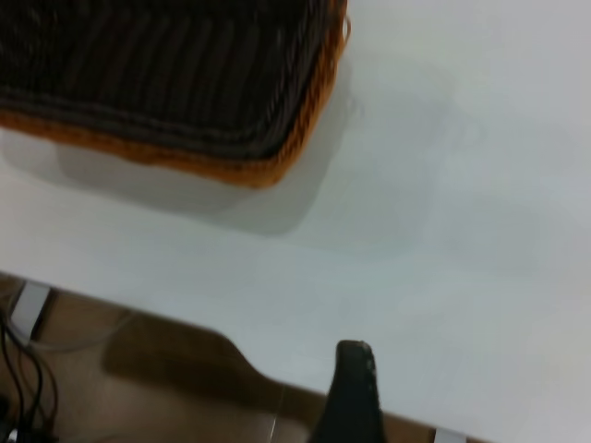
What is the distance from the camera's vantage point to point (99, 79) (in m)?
0.537

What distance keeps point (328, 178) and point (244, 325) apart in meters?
0.147

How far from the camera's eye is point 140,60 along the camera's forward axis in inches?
21.27

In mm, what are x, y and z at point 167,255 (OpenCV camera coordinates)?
(-105, 25, 483)

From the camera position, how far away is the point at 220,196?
1.633 feet

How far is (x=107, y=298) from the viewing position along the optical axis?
0.475m

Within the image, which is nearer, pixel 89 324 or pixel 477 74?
pixel 477 74

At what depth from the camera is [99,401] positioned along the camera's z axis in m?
1.275

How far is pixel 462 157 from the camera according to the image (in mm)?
493

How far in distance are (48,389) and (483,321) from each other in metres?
1.143

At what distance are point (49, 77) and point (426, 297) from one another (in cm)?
40.4

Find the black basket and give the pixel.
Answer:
(166, 74)

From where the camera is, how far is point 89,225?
497 millimetres

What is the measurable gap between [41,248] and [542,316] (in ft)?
1.377

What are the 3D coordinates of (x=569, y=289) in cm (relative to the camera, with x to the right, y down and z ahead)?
(22.0, 5.0, 44.8)

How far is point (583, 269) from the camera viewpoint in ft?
1.485

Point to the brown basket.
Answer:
(295, 149)

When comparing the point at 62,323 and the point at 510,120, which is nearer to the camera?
the point at 510,120
